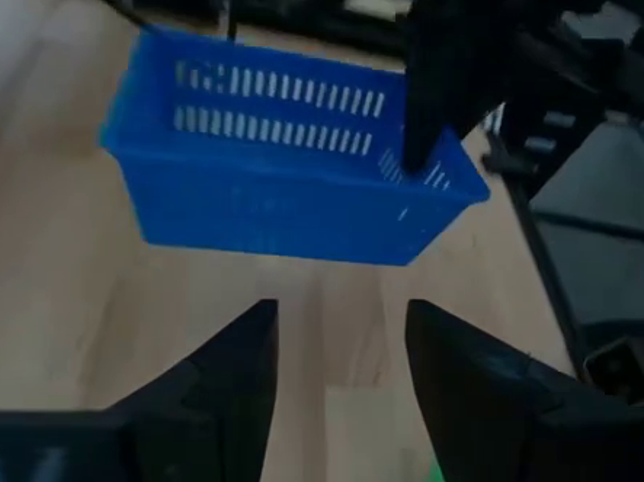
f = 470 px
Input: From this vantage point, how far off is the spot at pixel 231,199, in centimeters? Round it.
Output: 18
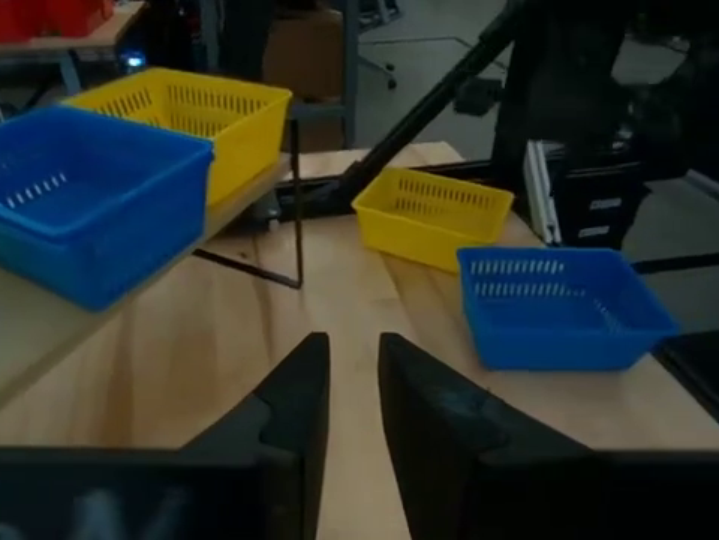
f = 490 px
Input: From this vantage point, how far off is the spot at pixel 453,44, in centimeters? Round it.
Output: 457
